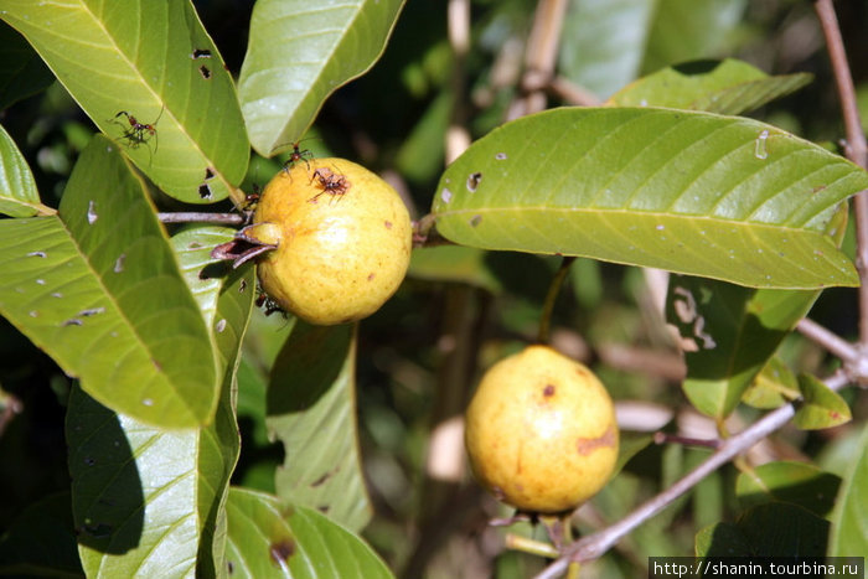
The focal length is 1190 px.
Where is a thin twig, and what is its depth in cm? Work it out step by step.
Location: (202, 217)
Opposite edges: (156, 215), (246, 218)
Size in pixels = sqrt((246 - 156)**2 + (218 - 215)**2) = 90 px
Real size ~ 2.1 cm
Depth = focal length * real size / size in pixels = 1190 * 2.1 / 90 = 27.8 cm
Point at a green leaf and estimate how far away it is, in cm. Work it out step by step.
Location: (655, 194)
Opposite edges: (443, 175), (867, 186)
Size in pixels = sqrt((867 - 443)**2 + (186 - 175)**2) = 424 px
Real size ~ 10.1 cm
Depth = focal length * real size / size in pixels = 1190 * 10.1 / 424 = 28.3 cm
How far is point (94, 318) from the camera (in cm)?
23.3
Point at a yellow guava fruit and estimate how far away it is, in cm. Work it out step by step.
Location: (541, 432)
Opposite edges: (521, 352), (562, 511)
Size in pixels = sqrt((562 - 521)**2 + (511 - 352)**2) = 164 px
Real size ~ 4.3 cm
Depth = focal length * real size / size in pixels = 1190 * 4.3 / 164 = 31.2 cm
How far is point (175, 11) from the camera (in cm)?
27.5
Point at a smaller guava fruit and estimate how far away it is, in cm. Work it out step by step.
Location: (330, 241)
Opposite edges: (299, 161), (361, 318)
Size in pixels = sqrt((361 - 299)**2 + (318 - 161)**2) = 169 px
Real size ~ 3.8 cm
Depth = focal length * real size / size in pixels = 1190 * 3.8 / 169 = 26.8 cm
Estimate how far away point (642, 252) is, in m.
0.277
